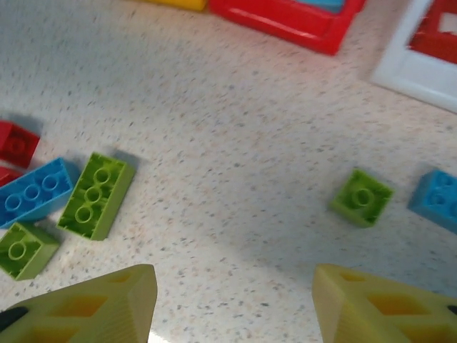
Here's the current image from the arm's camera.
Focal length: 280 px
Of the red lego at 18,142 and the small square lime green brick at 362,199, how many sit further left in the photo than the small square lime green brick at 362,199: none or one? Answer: One.
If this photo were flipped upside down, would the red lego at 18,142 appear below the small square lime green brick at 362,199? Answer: Yes.
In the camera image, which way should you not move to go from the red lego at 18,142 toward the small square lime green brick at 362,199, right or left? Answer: Left.
